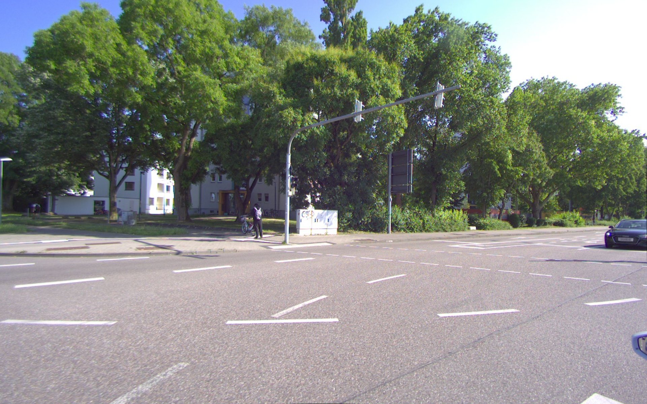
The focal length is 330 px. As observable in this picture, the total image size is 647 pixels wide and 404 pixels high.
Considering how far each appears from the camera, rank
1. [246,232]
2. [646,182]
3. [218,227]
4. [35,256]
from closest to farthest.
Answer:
[35,256], [246,232], [218,227], [646,182]

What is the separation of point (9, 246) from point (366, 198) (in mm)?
18337

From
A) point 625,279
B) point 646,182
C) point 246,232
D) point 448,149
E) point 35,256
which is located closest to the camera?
point 625,279

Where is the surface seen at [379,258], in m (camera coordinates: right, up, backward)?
(1.66, -1.61, -10.25)

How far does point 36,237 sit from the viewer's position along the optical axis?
50.8 ft

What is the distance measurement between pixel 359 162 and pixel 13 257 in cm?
1901

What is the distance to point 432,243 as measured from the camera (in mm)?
15521

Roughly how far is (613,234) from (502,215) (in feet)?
92.7

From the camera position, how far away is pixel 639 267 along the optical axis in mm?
8955

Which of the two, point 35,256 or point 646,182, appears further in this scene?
point 646,182

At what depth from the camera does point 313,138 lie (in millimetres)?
17750

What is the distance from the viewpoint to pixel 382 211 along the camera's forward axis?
2361 cm

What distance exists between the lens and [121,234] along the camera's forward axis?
16.9 m

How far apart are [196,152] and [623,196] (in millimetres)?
82481

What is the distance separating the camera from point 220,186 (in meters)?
47.3

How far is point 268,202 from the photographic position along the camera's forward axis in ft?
154

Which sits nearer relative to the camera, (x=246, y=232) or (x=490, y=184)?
(x=246, y=232)

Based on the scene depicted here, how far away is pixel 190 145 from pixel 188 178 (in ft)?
12.6

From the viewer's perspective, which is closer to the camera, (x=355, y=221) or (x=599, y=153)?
(x=355, y=221)

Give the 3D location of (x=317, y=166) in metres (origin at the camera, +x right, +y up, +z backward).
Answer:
(-0.54, 2.25, -20.69)

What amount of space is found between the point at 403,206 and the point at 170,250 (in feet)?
58.2

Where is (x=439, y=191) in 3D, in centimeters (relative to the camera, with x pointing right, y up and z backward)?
(1002, 111, -2920)

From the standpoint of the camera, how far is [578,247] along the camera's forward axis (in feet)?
47.3
